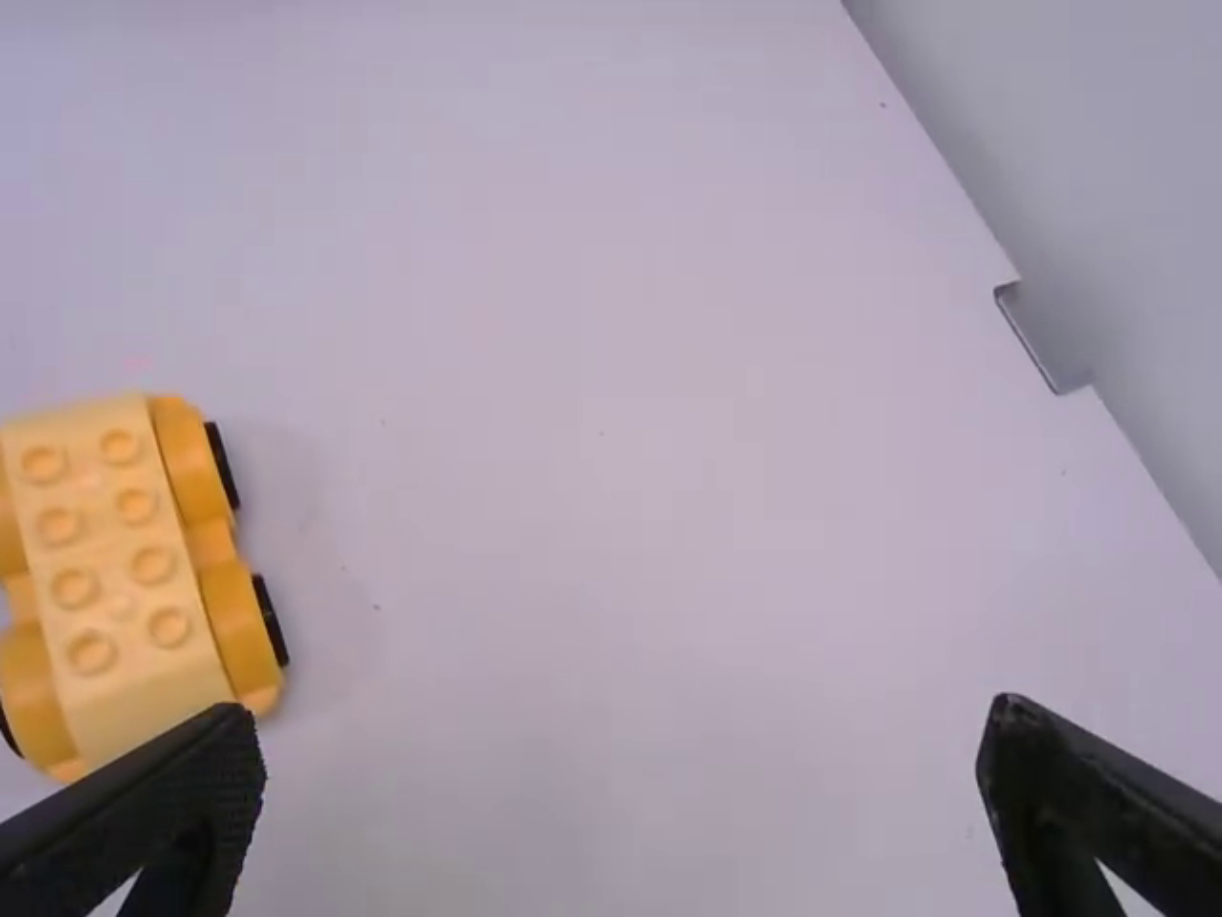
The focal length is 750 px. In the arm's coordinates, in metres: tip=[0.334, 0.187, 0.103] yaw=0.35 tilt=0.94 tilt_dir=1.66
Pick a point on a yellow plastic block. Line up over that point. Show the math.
Yellow plastic block: at (134, 654)
Spot straight below the gripper: (456, 786)
Gap right in the image ≈ -0.080 m
Gap up in the image ≈ 0.025 m
Image right, in the arm's axes = (cos(yaw), sin(yaw)) = (cos(0.35), sin(0.35)) = (0.939, 0.343)
Image up, in the arm's axes = (-sin(yaw), cos(yaw)) = (-0.343, 0.939)
Move = gap right × image right + gap up × image up = -0.080 × (0.939, 0.343) + 0.025 × (-0.343, 0.939) = (-0.084, -0.004) m
New position = tip + move = (0.334, 0.187) + (-0.084, -0.004) = (0.250, 0.183) m
Length of the move = √((-0.084)² + (-0.004)²) = 0.084 m
Lined up already (within 0.02 m)? 0.084 ≥ 0.02, so no
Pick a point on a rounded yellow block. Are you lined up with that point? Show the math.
Rounded yellow block: at (249, 658)
Spot straight below the gripper: (456, 786)
Gap right in the image ≈ -0.057 m
Gap up in the image ≈ 0.027 m
Image right, in the arm's axes = (cos(yaw), sin(yaw)) = (cos(0.35), sin(0.35)) = (0.939, 0.343)
Image up, in the arm's axes = (-sin(yaw), cos(yaw)) = (-0.343, 0.939)
Move = gap right × image right + gap up × image up = -0.057 × (0.939, 0.343) + 0.027 × (-0.343, 0.939) = (-0.063, 0.006) m
New position = tip + move = (0.334, 0.187) + (-0.063, 0.006) = (0.271, 0.193) m
Length of the move = √((-0.063)² + 0.006²) = 0.063 m
Lined up (within 0.02 m)? 0.063 ≥ 0.02, so no
